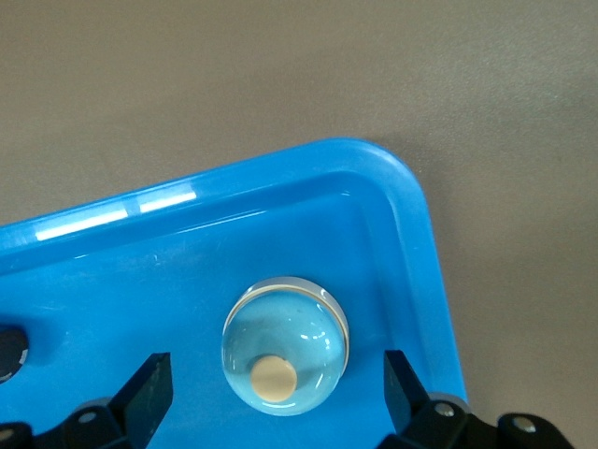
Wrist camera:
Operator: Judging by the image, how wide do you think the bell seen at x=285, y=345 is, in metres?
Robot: 0.060 m or so.
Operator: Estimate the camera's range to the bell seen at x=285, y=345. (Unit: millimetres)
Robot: That's 154 mm.
